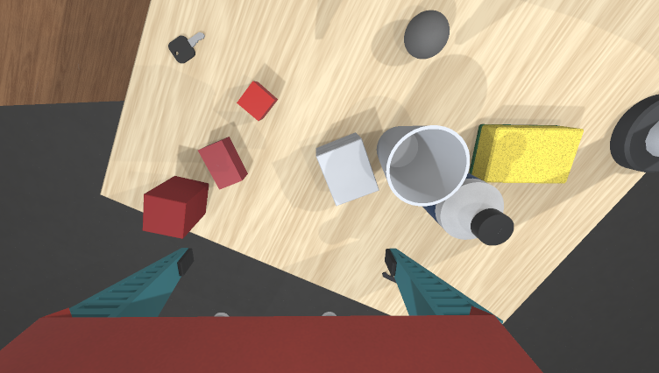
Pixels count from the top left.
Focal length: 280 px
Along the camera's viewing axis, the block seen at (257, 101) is 0.292 metres out.
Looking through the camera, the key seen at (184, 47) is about 0.295 metres away.
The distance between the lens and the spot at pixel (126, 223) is 1.334 metres.
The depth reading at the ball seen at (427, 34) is 0.269 metres.
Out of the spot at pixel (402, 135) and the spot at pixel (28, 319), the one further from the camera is the spot at pixel (28, 319).
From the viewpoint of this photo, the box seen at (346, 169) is 0.300 metres away.
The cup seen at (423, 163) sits 0.324 metres from the camera.
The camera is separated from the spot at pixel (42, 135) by 1.182 metres.
